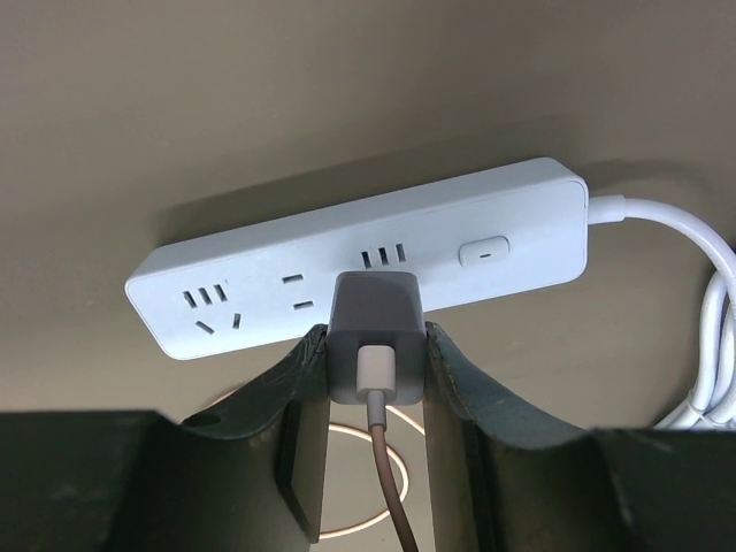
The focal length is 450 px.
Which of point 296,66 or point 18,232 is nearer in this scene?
point 296,66

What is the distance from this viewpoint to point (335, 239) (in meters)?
0.161

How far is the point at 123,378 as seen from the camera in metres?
0.231

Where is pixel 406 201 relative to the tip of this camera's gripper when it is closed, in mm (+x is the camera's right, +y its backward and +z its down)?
(11, -16, -47)

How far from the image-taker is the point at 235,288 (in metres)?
0.171

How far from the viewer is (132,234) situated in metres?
0.187

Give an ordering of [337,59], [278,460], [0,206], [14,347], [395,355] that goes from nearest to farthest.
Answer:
[278,460], [395,355], [337,59], [0,206], [14,347]

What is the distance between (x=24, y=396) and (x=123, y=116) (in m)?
0.171

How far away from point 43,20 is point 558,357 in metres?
0.252

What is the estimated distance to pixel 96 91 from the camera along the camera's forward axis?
15.7cm

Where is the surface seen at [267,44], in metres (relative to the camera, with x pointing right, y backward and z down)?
(-0.036, -0.150, -0.078)

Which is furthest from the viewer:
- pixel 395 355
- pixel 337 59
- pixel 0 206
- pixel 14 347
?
pixel 14 347

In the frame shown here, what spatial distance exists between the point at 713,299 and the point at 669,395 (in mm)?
76

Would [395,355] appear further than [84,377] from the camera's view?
No

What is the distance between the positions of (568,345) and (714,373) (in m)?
0.067

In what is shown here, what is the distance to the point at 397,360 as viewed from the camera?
130 millimetres

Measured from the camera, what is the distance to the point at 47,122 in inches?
6.40

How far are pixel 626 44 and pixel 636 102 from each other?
2.1cm

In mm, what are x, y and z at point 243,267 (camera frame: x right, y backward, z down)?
(-48, -167, -3)

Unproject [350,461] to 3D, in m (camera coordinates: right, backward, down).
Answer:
(-0.014, -0.272, 0.112)

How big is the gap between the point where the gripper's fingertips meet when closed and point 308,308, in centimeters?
3.9

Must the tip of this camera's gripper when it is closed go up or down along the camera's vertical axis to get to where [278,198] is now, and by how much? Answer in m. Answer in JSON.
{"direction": "up", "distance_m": 0.050}

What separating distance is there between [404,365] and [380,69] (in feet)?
0.331

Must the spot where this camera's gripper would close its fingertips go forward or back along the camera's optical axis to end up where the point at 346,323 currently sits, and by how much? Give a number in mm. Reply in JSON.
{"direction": "back", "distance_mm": 19}

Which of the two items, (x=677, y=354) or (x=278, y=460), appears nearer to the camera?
(x=278, y=460)

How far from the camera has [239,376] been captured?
0.232 metres

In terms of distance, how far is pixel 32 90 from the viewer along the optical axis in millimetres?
157
